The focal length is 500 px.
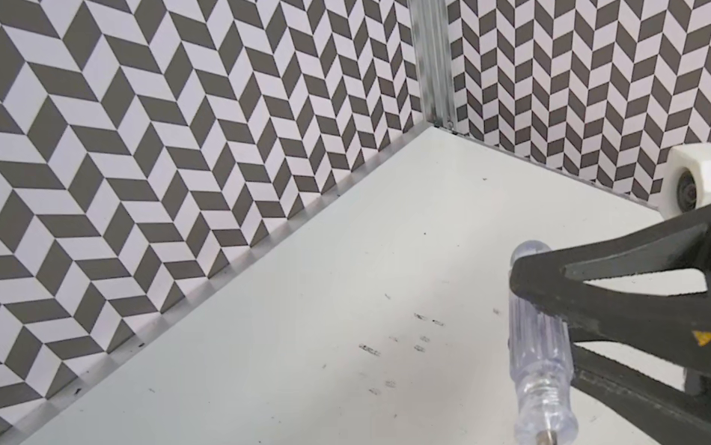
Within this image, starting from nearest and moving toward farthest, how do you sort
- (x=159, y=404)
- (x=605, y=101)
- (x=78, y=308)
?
(x=159, y=404) < (x=78, y=308) < (x=605, y=101)

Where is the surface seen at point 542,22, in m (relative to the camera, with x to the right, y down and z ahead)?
(0.214, -0.215, 0.586)

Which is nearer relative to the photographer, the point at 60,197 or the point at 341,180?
the point at 60,197

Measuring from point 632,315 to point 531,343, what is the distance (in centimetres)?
2.7

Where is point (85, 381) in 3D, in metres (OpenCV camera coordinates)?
(-0.204, 0.127, 0.493)

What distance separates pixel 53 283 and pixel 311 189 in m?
0.242

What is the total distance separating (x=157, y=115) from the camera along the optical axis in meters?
0.501

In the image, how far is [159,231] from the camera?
1.718 ft

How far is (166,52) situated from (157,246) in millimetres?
146

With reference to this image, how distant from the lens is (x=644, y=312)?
0.351 ft

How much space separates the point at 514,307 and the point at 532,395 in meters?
0.037

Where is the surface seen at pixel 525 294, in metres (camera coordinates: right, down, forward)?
(0.046, 0.018, 0.134)

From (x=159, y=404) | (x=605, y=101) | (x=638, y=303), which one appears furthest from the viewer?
(x=605, y=101)

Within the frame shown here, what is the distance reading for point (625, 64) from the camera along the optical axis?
53.0 cm

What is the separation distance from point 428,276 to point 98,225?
0.255 meters

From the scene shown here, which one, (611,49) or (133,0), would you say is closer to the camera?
(133,0)

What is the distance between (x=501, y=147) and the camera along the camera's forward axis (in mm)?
717

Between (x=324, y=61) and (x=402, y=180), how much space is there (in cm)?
13.3

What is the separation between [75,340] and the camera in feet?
1.631

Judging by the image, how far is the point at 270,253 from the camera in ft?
1.840

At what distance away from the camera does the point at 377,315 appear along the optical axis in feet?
1.545

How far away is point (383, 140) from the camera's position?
2.280ft

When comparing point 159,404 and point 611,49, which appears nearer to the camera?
point 159,404
